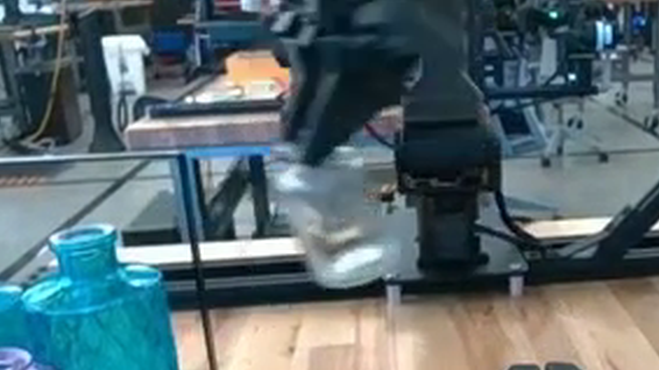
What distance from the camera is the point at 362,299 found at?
676 mm

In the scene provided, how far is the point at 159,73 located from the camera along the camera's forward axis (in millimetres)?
4862

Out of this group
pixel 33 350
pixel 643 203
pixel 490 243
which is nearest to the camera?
pixel 33 350

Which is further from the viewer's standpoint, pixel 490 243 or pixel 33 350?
pixel 490 243

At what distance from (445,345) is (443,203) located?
0.137 meters

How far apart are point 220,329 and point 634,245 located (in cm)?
37.1

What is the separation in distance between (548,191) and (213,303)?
105.93 inches

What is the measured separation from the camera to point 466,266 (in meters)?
0.665

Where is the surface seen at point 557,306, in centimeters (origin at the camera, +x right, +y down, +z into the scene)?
(19.3, 10.2, 61.2)

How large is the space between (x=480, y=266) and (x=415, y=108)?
154 mm

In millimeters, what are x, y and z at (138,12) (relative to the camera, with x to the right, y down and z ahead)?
(-1078, -994, 4871)

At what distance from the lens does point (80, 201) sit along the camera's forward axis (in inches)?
168.80

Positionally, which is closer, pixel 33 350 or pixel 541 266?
pixel 33 350

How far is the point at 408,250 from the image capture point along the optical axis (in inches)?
27.69

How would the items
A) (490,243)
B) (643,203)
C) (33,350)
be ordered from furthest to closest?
(490,243), (643,203), (33,350)

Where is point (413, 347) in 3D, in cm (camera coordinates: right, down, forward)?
(6.5, 12.5, 57.0)

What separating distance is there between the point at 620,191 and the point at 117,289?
9.854 feet

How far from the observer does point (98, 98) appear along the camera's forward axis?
195.54 inches

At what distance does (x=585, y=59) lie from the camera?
1710 mm

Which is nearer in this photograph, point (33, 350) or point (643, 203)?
point (33, 350)

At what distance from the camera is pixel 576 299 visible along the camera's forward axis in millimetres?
624

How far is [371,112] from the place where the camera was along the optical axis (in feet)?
1.537

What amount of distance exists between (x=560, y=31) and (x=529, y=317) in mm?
1331
